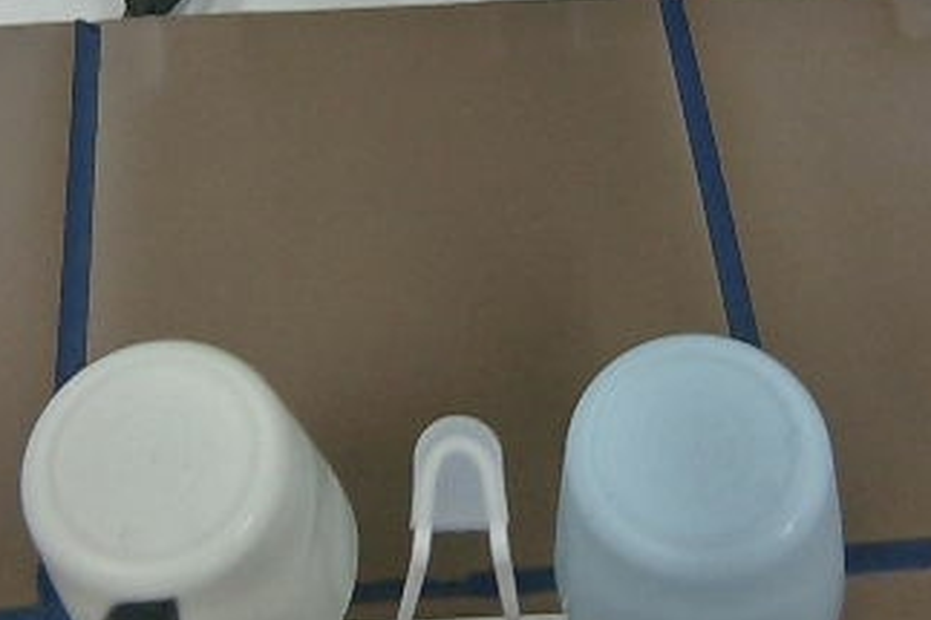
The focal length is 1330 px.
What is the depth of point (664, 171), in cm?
48.7
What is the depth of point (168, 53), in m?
0.501
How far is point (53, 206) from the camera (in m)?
0.473
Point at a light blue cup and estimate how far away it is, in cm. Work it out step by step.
Position in the image: (698, 532)
Edge pixels: (557, 523), (840, 523)
Span in the image = 840 − 557 = 283 px
Actual span ≈ 6.7 cm
Depth = focal length × actual span / span in the image = 1330 × 6.7 / 283 = 31.5 cm
